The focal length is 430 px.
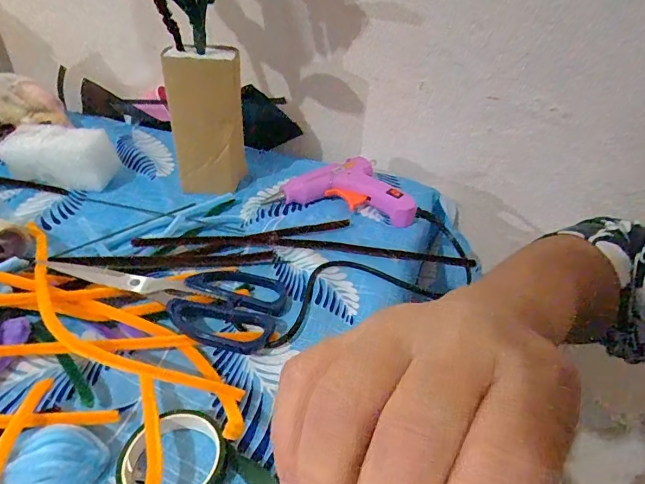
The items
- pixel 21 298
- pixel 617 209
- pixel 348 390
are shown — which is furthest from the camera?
pixel 617 209

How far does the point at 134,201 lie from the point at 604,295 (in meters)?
0.399

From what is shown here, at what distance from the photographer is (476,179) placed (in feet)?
1.569

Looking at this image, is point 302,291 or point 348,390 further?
point 302,291

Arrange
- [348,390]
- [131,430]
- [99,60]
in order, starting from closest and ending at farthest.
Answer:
[348,390] → [131,430] → [99,60]

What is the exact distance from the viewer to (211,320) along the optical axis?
305 millimetres

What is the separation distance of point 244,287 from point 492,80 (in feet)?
0.996

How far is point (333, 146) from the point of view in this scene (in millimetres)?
535

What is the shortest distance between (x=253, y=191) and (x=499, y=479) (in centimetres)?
39.7

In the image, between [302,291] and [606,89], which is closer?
[302,291]

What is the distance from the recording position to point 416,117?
0.473 m

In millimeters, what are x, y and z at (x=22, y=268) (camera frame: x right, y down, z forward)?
(-221, 20, 318)

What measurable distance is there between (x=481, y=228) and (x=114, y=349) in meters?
0.398

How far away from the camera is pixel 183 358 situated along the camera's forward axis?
0.285 metres

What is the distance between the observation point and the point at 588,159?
423mm

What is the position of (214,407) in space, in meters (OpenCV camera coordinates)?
(-0.064, 0.098, 0.256)

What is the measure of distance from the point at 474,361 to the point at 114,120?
61.9 cm

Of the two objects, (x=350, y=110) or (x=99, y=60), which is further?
(x=99, y=60)

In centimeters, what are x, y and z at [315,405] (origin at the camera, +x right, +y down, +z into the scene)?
(-0.2, 4.1, 11.0)

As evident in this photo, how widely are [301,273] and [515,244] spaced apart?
27.8 centimetres

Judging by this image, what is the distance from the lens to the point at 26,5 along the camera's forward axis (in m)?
0.606

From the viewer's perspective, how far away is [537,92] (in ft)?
1.324

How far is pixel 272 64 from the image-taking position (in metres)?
0.503
